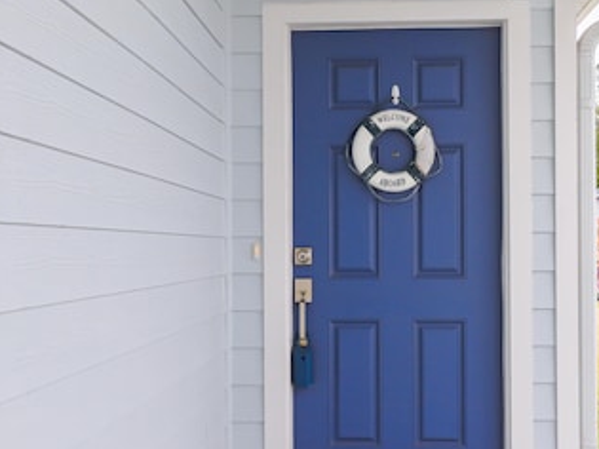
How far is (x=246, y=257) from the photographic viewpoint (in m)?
2.77

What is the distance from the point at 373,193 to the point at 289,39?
0.69 metres

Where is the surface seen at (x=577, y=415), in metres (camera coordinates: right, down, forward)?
(1.03, 0.71, 2.61)

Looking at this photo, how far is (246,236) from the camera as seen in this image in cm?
278

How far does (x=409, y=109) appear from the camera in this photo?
2812 millimetres

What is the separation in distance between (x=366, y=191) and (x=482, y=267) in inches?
21.3

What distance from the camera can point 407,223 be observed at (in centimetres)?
280

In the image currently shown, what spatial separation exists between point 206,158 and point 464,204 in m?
1.02

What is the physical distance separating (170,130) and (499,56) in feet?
4.65

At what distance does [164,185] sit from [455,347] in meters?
1.39

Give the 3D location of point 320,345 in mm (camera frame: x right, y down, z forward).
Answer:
(86, 476, 2832)

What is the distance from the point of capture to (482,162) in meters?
2.78

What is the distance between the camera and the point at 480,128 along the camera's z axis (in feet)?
9.14

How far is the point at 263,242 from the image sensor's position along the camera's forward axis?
2.77m

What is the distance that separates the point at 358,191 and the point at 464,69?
24.9 inches

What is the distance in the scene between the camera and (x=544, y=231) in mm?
2658

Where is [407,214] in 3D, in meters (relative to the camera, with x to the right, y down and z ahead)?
(0.43, -0.04, 2.80)

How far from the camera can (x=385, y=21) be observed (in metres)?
2.77
